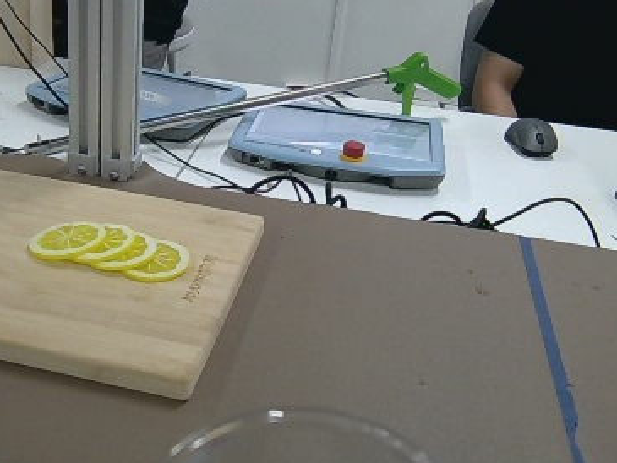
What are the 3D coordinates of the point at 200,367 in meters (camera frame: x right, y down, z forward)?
(-0.069, 0.087, 0.496)

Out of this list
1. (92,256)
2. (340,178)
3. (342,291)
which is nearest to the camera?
(92,256)

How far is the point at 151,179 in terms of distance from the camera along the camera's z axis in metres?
0.736

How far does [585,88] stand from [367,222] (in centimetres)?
105.6

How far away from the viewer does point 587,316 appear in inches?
25.12

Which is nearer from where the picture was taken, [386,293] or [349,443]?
[349,443]

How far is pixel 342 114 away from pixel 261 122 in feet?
0.469

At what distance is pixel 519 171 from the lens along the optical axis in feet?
3.834

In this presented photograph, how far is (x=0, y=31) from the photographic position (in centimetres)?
133.0

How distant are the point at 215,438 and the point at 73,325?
0.361 metres

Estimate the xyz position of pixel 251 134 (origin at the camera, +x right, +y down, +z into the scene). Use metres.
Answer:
(-0.082, -0.139, 1.111)

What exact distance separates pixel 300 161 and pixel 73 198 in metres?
0.436

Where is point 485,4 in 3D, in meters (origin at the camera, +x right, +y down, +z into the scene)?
(0.390, -0.504, 1.776)

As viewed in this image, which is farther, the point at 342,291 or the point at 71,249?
the point at 342,291

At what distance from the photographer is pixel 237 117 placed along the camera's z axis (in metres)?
1.232

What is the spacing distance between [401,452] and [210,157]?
3.059ft

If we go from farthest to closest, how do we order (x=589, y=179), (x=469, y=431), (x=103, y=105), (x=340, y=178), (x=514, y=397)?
(x=589, y=179), (x=340, y=178), (x=103, y=105), (x=514, y=397), (x=469, y=431)

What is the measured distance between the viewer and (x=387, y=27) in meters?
2.568

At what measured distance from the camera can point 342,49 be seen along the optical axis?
2609mm

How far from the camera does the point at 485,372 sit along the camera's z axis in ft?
1.815

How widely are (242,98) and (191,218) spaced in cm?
61.6

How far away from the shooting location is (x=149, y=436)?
0.451m

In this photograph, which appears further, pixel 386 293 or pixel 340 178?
pixel 340 178
